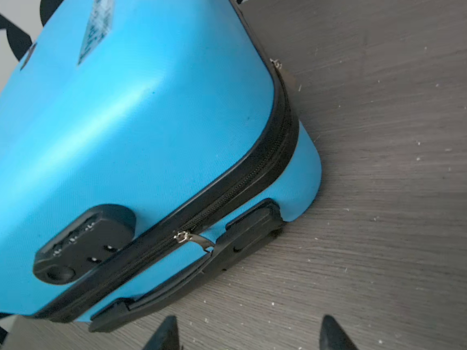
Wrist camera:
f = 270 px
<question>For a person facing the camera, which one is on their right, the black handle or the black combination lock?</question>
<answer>the black combination lock</answer>
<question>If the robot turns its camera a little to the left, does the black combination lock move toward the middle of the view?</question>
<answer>yes</answer>
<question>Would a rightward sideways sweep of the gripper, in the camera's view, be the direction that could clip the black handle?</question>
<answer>no</answer>
